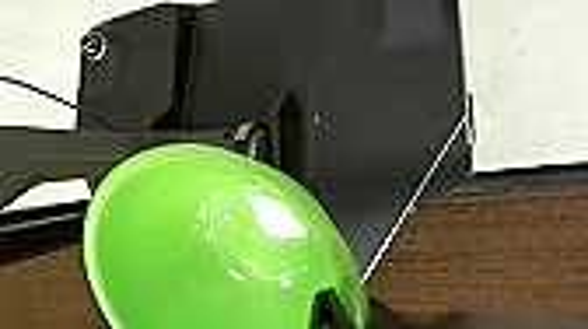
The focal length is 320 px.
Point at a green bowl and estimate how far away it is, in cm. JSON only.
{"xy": [218, 246], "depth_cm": 17.1}
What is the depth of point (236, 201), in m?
0.16
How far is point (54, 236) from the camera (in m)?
0.28
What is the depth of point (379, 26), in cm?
40.6
